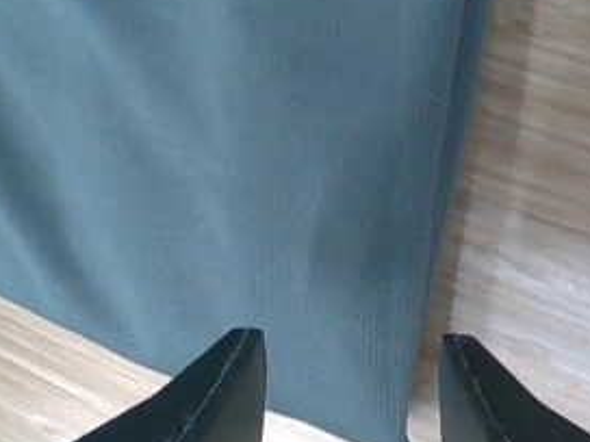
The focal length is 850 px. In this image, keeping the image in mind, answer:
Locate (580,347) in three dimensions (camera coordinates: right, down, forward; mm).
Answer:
(58, 26, 169)

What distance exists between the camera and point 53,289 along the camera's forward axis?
0.221m

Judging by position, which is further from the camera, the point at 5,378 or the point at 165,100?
the point at 5,378

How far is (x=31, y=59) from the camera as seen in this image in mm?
207

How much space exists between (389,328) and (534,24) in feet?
0.225

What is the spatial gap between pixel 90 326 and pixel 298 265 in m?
0.067

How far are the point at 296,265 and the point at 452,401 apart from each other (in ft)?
0.216

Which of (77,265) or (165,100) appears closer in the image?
(165,100)

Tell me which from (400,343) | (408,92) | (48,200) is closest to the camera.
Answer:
(408,92)

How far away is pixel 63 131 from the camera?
0.210 metres

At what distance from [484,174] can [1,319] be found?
17.1 cm

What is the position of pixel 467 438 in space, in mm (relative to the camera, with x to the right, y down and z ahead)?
(22, 28, 107)

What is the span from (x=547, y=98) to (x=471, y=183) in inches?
0.92

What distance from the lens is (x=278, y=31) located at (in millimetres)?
166

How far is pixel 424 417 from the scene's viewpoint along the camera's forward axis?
0.648 ft

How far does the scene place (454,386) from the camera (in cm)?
12.2

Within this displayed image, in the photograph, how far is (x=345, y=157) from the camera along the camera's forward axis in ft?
0.554

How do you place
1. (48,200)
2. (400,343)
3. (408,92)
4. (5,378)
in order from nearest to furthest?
(408,92) → (400,343) → (48,200) → (5,378)

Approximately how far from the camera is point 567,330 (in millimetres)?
169

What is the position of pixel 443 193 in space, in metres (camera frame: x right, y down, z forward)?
(0.029, -0.005, 0.165)

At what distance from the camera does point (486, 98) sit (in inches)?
6.24

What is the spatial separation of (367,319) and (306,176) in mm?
33

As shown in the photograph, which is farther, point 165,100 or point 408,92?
point 165,100
